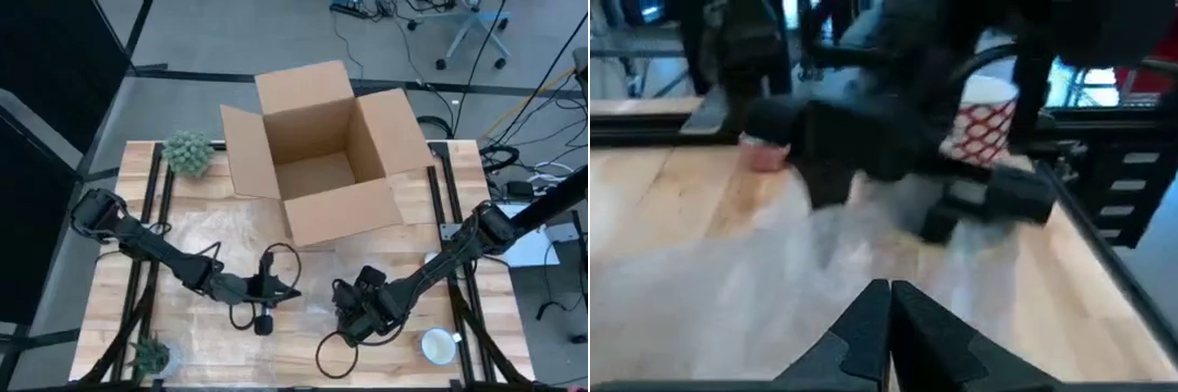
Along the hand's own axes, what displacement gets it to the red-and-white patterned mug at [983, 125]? right: 4.5 inches, then up: 0.7 inches, then forward: 12.0 inches
